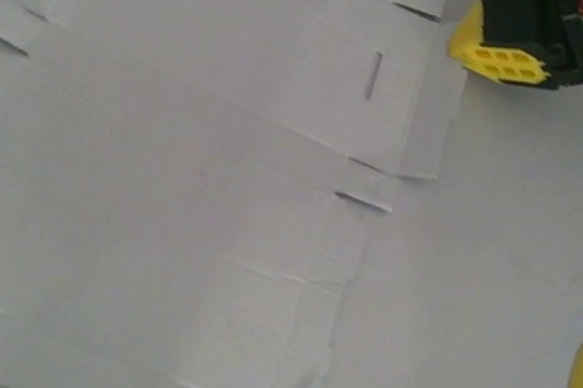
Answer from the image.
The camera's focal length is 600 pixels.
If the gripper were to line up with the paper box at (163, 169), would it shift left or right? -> left
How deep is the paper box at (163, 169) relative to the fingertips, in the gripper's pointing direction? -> 22.3 centimeters
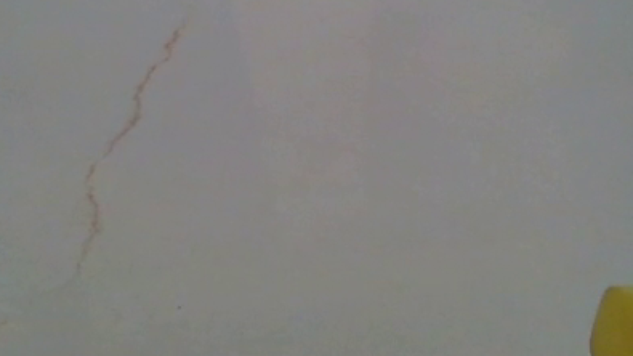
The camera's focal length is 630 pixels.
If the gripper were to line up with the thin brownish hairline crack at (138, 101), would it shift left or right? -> left
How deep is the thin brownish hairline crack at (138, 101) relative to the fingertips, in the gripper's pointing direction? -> 12.0 centimeters
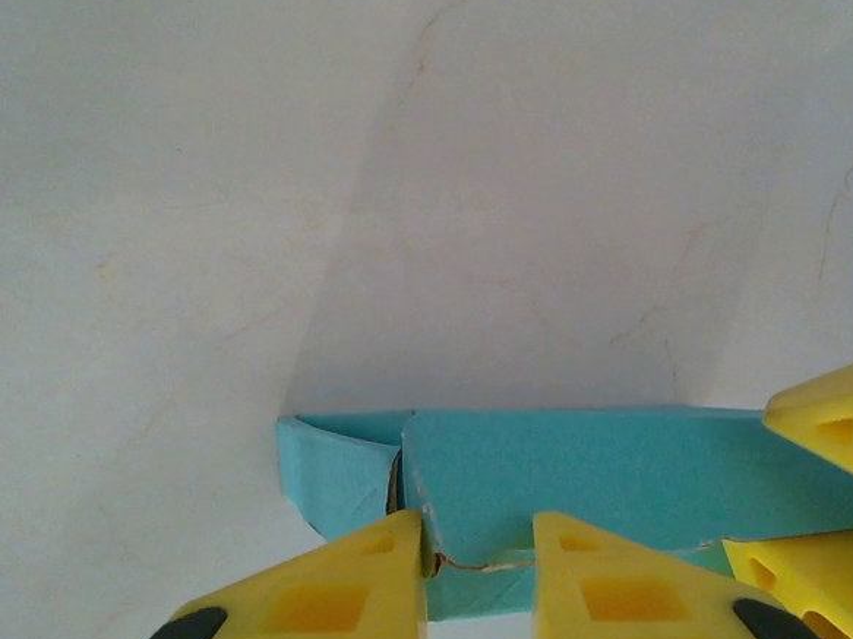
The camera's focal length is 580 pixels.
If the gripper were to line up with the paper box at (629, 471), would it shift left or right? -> right
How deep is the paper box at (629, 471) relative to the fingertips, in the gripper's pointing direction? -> 2.9 centimeters
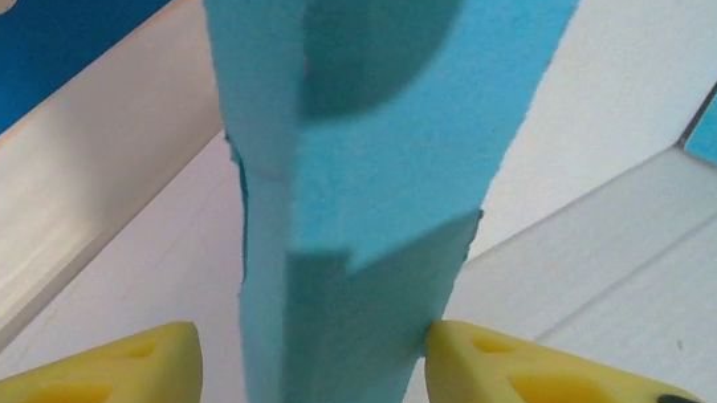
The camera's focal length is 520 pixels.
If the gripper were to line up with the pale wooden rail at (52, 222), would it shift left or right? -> left
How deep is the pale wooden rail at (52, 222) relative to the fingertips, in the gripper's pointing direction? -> 31.3 centimeters
